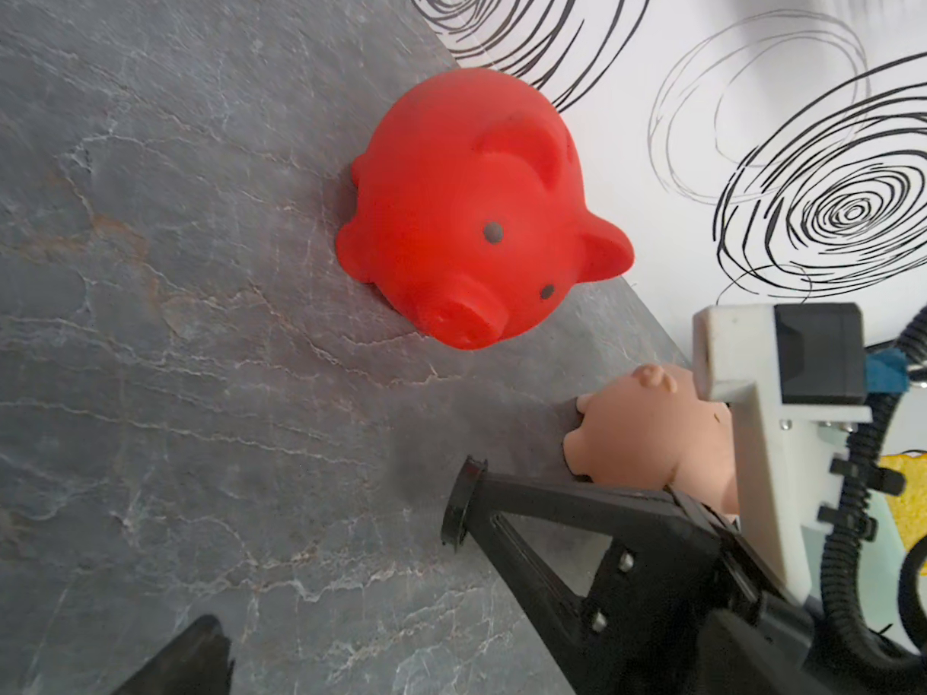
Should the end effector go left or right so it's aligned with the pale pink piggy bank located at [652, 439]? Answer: right
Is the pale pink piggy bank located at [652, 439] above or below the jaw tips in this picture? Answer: above
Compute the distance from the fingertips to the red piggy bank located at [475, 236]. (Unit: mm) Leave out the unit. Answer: 123
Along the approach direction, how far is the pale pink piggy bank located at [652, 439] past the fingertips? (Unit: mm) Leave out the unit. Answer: 189
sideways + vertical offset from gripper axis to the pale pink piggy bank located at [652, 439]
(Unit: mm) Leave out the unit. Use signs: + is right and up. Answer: [117, -111]
